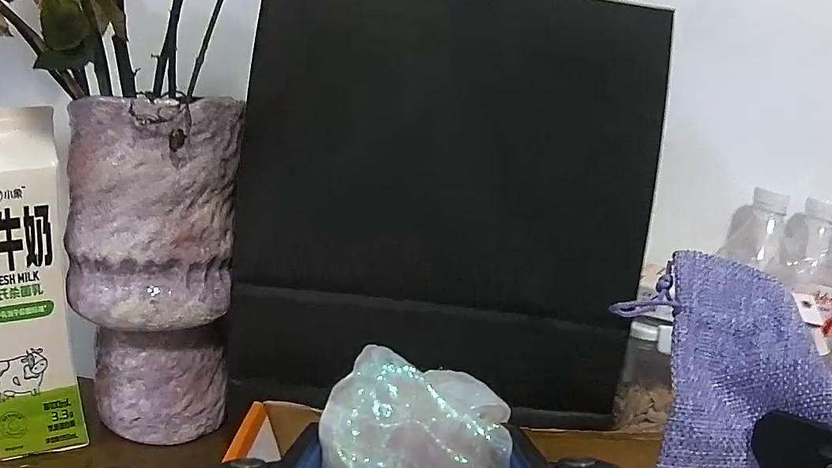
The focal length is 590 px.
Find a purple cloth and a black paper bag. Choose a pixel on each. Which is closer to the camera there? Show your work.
Purple cloth: pixel (744, 359), depth ≈ 17.3 cm
Black paper bag: pixel (450, 151), depth ≈ 34.0 cm
Comparison: 17.3 < 34.0
Answer: purple cloth
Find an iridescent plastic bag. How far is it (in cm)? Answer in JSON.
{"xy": [415, 448], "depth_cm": 12.3}
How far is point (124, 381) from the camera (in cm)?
37.4
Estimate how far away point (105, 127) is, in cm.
31.3
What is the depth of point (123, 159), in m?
0.319
